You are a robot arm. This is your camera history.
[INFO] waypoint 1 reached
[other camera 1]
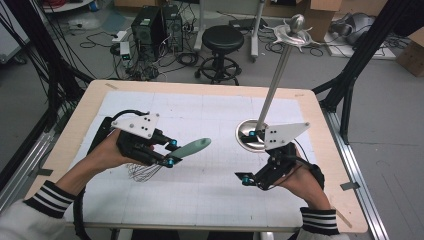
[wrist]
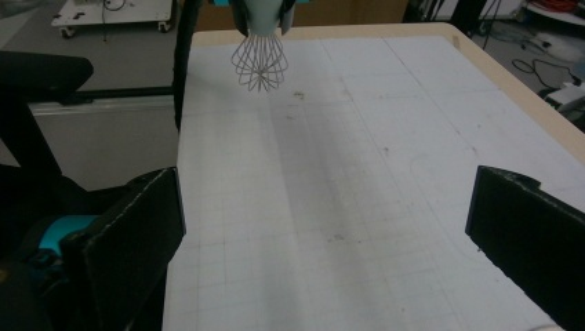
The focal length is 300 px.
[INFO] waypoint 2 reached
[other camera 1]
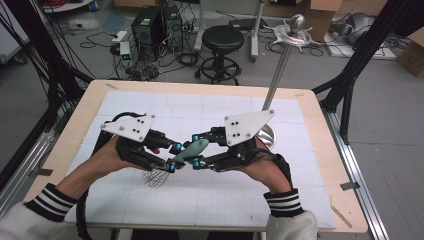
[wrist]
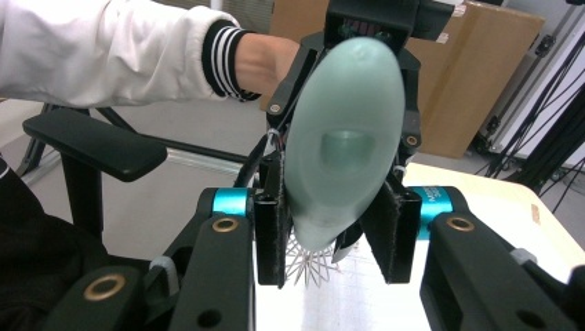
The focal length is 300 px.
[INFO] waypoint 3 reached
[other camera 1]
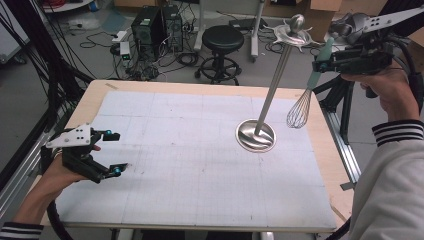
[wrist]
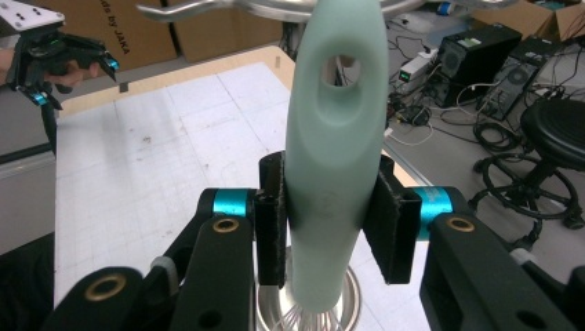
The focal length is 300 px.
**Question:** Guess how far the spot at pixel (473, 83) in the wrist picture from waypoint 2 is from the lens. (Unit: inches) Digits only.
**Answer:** 71

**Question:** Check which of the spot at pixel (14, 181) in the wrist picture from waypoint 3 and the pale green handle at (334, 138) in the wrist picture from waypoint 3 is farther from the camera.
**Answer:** spot at pixel (14, 181) in the wrist picture from waypoint 3

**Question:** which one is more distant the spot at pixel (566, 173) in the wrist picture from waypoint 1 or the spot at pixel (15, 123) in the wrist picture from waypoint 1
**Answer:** spot at pixel (15, 123) in the wrist picture from waypoint 1

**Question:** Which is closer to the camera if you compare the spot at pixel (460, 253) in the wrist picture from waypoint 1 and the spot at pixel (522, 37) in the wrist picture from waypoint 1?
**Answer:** spot at pixel (460, 253) in the wrist picture from waypoint 1

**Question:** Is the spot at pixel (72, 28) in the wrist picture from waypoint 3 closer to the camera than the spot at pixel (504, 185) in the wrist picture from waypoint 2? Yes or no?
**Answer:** No.

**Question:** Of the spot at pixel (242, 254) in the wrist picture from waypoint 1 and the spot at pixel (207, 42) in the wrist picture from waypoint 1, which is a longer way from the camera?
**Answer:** spot at pixel (207, 42) in the wrist picture from waypoint 1

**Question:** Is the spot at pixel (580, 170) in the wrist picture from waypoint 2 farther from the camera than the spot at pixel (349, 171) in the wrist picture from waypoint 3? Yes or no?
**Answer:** Yes.

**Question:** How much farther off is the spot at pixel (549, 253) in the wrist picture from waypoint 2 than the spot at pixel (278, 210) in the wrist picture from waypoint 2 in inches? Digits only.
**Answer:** 15

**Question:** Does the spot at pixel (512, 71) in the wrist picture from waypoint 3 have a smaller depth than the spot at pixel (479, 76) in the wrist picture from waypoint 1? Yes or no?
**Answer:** No.

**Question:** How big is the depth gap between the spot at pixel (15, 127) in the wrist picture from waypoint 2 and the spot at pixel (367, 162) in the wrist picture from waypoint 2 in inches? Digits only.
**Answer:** 51

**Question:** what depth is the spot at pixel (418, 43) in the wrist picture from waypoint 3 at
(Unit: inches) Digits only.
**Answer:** 86

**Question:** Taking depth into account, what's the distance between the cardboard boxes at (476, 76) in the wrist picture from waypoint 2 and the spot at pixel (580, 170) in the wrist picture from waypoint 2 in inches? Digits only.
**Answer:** 42

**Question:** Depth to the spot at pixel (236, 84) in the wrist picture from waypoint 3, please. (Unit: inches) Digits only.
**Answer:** 29

